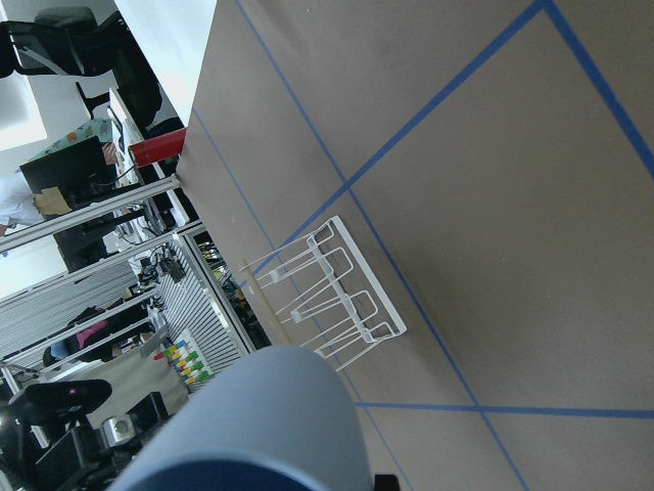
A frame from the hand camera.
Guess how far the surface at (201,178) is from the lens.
113.1 centimeters
